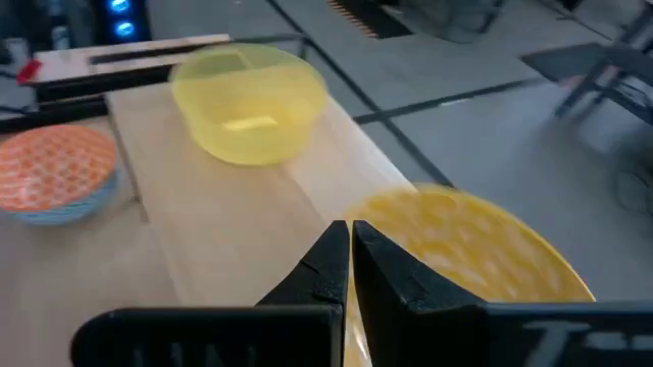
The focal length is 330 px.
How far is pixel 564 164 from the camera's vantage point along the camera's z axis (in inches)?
73.37

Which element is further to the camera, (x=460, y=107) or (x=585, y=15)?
(x=585, y=15)

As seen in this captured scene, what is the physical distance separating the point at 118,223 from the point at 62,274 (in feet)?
0.22

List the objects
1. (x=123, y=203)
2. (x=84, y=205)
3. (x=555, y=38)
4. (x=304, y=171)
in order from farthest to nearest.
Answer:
(x=555, y=38)
(x=123, y=203)
(x=84, y=205)
(x=304, y=171)

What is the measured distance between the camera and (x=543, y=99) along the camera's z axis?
2322 mm

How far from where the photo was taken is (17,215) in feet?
1.00

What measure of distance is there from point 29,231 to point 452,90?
2268mm

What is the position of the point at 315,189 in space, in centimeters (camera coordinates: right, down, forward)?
(-0.6, 0.5, 25.0)

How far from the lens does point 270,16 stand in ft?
8.23

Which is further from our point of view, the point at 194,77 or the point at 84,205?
the point at 84,205

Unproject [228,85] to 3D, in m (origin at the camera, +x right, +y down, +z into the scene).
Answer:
(-0.081, -0.083, 0.282)

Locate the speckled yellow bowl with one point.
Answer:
[470,254]

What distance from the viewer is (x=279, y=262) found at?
20.7 cm

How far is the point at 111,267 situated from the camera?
0.33m

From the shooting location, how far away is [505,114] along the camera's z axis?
2097 millimetres

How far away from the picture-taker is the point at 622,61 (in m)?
1.89

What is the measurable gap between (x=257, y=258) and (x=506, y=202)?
1657mm

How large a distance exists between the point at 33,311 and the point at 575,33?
4.35 m
